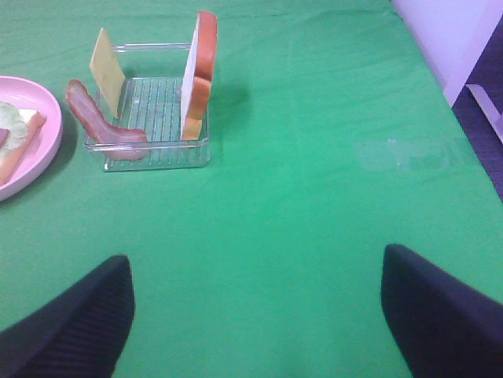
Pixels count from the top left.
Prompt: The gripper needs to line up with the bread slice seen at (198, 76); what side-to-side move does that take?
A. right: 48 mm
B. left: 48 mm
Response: B. left: 48 mm

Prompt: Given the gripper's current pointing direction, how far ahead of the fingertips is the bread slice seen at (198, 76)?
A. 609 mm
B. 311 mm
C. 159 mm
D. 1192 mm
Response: B. 311 mm

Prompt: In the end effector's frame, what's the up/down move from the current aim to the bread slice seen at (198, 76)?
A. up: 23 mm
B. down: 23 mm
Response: A. up: 23 mm

